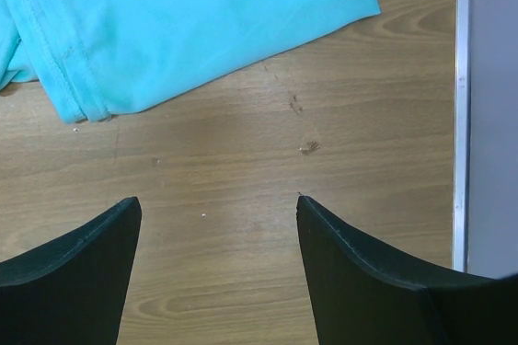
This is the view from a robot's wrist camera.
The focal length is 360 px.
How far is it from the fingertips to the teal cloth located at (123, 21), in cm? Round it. 18
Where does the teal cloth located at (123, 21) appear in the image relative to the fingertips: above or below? above
